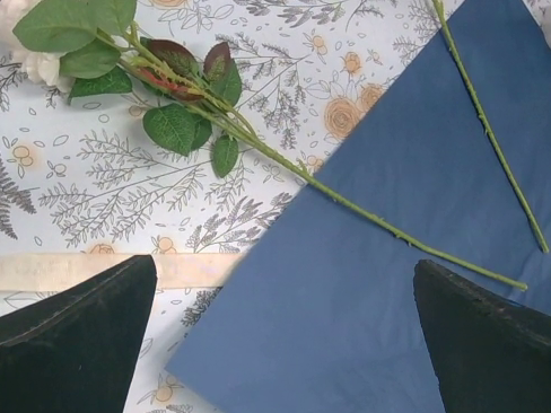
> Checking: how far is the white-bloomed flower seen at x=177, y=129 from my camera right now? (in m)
0.296
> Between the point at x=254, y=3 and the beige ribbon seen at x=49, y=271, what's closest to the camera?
beige ribbon seen at x=49, y=271
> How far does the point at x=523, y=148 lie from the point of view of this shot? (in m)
0.509
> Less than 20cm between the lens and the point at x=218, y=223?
no
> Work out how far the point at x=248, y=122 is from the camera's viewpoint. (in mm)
357
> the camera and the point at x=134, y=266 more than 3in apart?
yes
